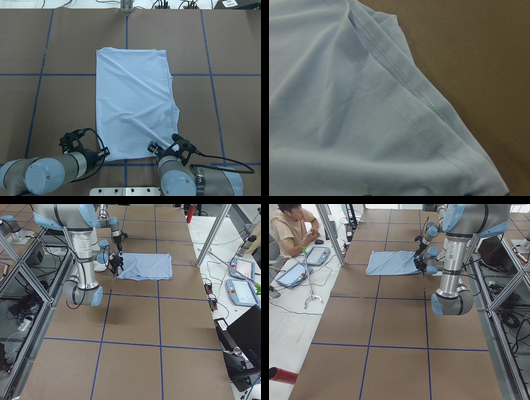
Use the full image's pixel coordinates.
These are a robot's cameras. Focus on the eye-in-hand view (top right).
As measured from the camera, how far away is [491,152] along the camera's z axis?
0.152 m

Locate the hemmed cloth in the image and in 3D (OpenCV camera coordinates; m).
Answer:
(349, 123), at (-0.046, 0.024, 0.182)

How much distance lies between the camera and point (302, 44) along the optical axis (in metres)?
0.226

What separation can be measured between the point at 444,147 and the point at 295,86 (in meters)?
0.164

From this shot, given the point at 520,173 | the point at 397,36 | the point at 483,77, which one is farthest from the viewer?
the point at 397,36

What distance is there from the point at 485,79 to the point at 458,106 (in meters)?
0.035

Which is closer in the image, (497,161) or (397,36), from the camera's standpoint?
(497,161)

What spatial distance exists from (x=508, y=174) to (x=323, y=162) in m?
0.153

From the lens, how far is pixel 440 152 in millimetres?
159

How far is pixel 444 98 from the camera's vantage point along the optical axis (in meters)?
0.173

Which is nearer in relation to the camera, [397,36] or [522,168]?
[522,168]

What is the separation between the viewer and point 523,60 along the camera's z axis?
171 millimetres

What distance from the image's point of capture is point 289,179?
6.89 inches

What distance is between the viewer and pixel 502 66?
0.173 meters

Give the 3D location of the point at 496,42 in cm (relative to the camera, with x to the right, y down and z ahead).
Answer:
(9.2, -5.2, 18.2)

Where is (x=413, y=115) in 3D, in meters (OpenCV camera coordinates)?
(0.013, 0.016, 0.173)

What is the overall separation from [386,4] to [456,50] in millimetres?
101

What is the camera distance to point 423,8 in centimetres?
21.2
